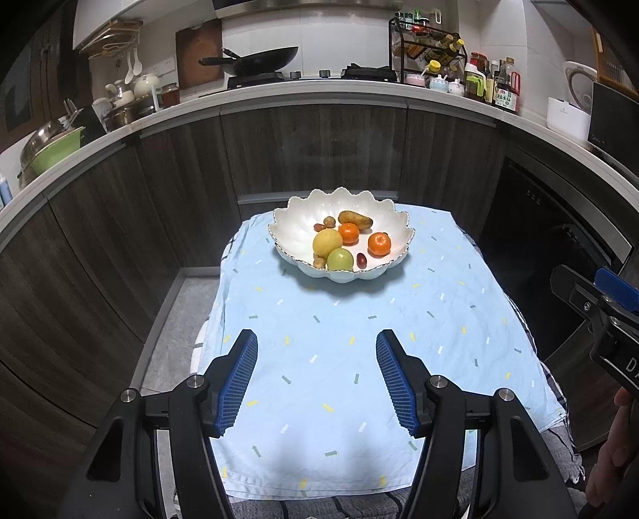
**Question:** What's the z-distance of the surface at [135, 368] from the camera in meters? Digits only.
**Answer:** 0.686

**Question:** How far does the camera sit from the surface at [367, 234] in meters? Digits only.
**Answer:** 0.533

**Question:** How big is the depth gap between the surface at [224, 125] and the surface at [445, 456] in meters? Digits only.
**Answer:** 0.606

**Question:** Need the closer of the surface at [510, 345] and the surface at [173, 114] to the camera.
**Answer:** surface at [510, 345]

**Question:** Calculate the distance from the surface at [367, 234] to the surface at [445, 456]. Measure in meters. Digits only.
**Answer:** 0.513

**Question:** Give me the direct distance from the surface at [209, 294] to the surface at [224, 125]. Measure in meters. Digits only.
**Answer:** 0.752

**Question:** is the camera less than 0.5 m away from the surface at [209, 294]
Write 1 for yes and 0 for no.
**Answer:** 0

